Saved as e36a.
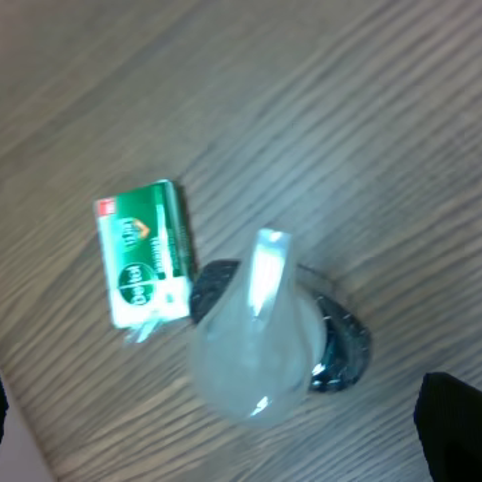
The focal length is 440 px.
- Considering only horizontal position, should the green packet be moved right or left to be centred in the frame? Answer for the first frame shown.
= right
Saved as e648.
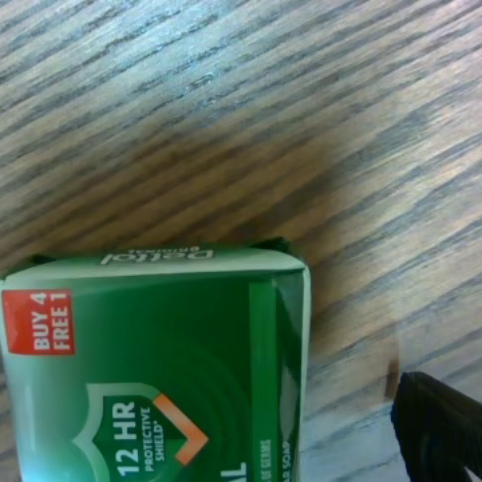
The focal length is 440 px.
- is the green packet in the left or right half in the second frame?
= left
